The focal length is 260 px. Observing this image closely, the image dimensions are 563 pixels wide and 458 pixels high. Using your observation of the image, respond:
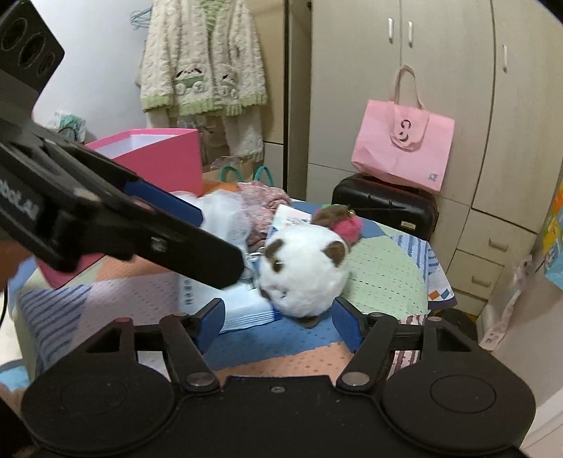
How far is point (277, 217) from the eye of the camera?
0.979ft

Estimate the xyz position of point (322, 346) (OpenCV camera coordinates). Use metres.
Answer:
(0.035, 0.078, 0.190)

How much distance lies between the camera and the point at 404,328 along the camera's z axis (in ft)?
0.291

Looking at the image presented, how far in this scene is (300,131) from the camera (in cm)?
123.1

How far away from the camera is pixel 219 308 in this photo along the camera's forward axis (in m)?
0.125

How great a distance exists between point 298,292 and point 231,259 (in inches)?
3.90

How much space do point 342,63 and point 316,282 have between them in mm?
958

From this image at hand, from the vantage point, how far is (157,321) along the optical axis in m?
0.204

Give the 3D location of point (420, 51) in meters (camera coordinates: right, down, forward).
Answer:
(0.493, -0.663, 0.615)

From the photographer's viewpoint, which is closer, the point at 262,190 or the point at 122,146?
the point at 262,190

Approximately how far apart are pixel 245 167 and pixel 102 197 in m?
1.259

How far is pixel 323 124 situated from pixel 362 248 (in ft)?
2.706

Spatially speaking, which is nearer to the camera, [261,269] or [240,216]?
[261,269]

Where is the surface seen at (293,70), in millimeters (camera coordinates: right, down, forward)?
(79, -812, 1033)

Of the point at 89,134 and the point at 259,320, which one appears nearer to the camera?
the point at 259,320

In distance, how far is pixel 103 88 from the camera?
1.030m

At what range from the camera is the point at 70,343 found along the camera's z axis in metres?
0.168

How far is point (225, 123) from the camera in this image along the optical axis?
1182 mm

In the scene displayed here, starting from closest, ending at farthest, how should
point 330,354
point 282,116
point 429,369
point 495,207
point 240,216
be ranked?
point 429,369
point 330,354
point 240,216
point 495,207
point 282,116

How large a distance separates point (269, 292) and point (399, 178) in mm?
735

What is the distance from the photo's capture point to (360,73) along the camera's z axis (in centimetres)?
77.7

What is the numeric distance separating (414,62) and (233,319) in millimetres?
967

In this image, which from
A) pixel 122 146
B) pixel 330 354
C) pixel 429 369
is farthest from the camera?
pixel 122 146
